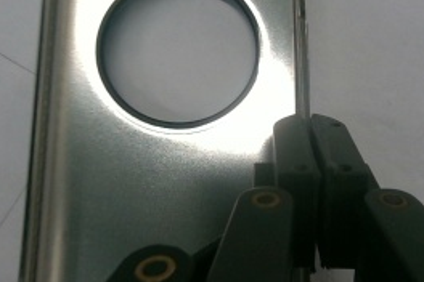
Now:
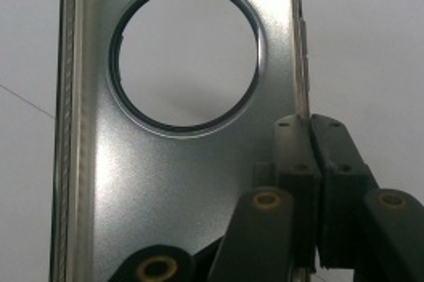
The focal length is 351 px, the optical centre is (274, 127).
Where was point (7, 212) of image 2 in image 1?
out of view
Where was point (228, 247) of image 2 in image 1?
on the gripper
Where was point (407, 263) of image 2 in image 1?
on the gripper
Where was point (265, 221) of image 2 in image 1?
on the gripper
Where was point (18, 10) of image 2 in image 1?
out of view
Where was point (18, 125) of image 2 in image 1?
out of view
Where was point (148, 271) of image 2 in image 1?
on the gripper
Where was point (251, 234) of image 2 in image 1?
on the gripper
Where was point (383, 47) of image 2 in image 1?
out of view
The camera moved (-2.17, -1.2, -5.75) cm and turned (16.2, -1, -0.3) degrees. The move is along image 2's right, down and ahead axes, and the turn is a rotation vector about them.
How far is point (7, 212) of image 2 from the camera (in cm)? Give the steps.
Match in image 1: out of view, so can't triangulate
Depth by eye ≈ 18.3 cm
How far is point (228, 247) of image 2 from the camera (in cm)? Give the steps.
Match in image 1: it moves with the camera, so can't triangulate
Depth by eye ≈ 5.7 cm
